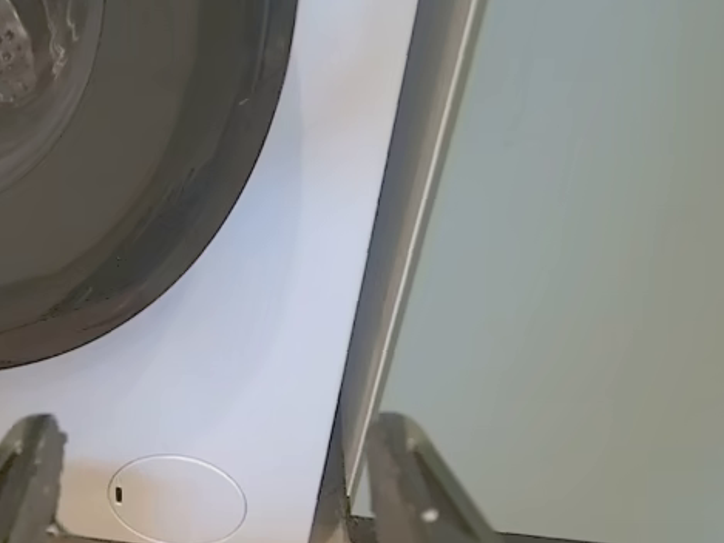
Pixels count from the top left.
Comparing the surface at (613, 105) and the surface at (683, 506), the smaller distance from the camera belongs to the surface at (613, 105).
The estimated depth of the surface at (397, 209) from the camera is 18.9 inches.
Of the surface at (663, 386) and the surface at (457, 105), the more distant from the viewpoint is the surface at (663, 386).
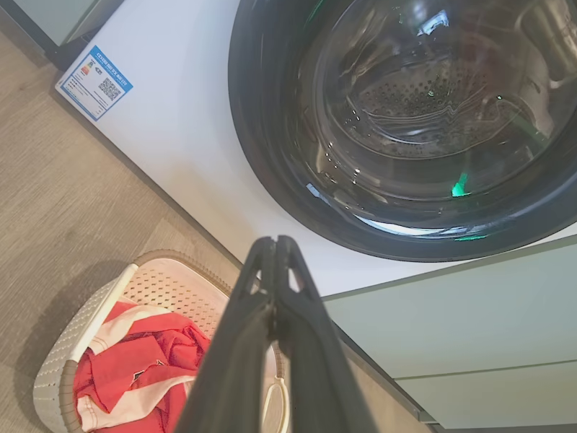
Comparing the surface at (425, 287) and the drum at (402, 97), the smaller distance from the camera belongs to the drum at (402, 97).
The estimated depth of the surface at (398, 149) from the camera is 19.6 inches.
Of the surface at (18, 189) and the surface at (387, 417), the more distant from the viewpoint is the surface at (387, 417).
